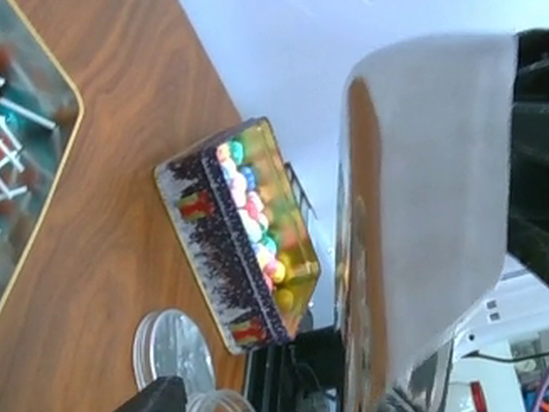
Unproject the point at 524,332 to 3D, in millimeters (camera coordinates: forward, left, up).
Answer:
(534, -211, -106)

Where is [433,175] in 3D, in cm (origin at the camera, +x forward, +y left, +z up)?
(12.3, -3.0, 0.5)

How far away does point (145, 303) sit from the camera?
0.446 meters

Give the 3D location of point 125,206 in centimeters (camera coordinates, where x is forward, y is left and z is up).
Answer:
(46.2, 10.2, -0.1)

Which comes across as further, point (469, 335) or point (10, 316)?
point (469, 335)

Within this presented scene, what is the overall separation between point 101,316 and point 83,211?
2.66 inches

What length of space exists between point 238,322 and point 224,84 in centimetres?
35.8

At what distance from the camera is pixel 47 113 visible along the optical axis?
353 millimetres

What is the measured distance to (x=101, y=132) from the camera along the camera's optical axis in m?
0.464

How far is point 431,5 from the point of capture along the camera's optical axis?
72.2 cm

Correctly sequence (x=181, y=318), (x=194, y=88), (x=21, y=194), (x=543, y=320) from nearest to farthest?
(x=21, y=194) < (x=181, y=318) < (x=543, y=320) < (x=194, y=88)

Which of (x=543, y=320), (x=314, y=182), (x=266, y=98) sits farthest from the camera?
(x=314, y=182)

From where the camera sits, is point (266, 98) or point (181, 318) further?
point (266, 98)

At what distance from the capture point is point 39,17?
44.0 centimetres

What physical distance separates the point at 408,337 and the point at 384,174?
3.1 centimetres

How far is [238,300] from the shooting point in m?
0.526

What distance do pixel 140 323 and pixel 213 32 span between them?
427 mm

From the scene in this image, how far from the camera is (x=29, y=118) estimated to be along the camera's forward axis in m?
0.349

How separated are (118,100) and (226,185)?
10.0 cm

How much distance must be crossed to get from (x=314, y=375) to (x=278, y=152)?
221mm

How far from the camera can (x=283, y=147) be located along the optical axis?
2.770ft

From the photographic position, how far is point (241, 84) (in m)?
0.799
